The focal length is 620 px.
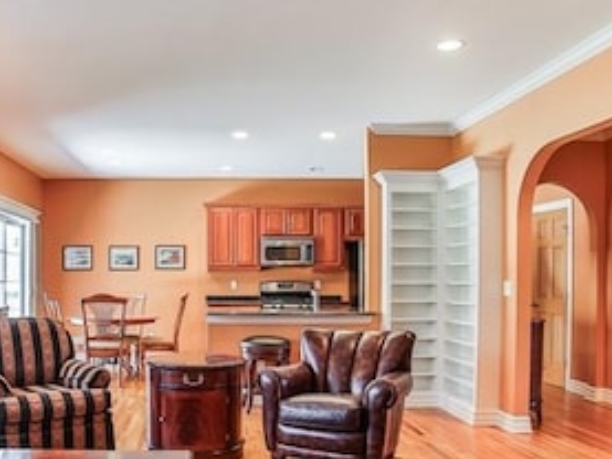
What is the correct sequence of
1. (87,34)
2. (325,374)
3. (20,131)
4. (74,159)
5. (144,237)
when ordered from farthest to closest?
1. (144,237)
2. (74,159)
3. (20,131)
4. (325,374)
5. (87,34)

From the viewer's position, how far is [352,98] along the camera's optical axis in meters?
5.11

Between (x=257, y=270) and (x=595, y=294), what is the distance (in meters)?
4.01

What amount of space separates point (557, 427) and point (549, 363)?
218 cm

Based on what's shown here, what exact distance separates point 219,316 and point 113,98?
2240mm

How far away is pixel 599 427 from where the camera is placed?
17.3 feet

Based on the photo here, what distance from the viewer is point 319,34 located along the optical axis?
373 cm

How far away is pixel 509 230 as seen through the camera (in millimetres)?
5253

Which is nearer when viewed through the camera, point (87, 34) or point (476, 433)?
point (87, 34)

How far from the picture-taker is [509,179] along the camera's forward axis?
5240 millimetres

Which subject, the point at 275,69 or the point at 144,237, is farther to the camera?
the point at 144,237

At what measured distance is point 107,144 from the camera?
633cm

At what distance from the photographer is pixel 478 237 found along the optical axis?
209 inches

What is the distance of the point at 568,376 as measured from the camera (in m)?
6.98

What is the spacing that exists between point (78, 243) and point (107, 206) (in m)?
0.66

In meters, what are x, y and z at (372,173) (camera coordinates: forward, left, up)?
(6.05, -0.56, 0.50)

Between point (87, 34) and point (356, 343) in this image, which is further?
point (356, 343)

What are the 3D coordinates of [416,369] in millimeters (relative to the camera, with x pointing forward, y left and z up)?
(5982, -974, -1326)

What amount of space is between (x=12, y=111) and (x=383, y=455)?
3.90 meters

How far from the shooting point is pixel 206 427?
3810 mm

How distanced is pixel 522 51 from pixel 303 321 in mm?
2824

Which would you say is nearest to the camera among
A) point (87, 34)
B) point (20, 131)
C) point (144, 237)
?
point (87, 34)

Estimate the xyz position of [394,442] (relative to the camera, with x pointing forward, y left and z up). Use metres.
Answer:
(3.89, -0.51, -1.32)
